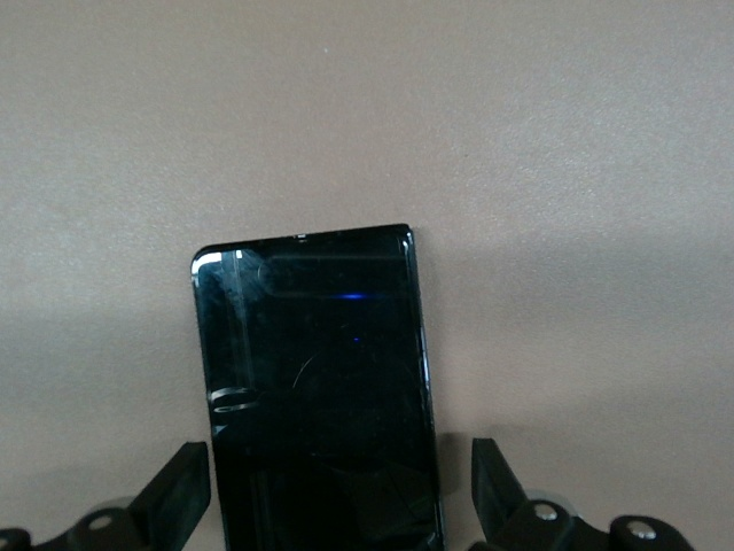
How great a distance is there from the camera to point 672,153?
0.149 m

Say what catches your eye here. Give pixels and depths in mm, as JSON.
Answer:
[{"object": "long black phone", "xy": [318, 392], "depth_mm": 138}]

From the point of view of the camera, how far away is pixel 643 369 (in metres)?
0.151

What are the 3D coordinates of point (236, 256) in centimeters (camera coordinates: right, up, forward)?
(-4.1, 0.7, 13.6)

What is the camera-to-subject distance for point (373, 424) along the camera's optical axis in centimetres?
13.9

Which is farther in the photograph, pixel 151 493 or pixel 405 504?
pixel 405 504

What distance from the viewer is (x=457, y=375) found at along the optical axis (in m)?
0.149

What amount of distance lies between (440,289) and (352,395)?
0.045 meters

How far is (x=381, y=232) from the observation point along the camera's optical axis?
13.7 centimetres

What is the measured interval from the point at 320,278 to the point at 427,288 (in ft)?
0.119

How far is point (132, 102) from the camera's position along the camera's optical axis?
0.467 ft

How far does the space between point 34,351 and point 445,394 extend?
136 millimetres

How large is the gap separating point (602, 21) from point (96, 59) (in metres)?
0.166

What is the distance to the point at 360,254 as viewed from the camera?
13.6cm

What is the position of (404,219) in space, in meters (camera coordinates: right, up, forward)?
(0.011, 0.020, 0.147)

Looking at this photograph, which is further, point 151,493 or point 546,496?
point 546,496

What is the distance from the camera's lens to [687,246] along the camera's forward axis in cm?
15.0
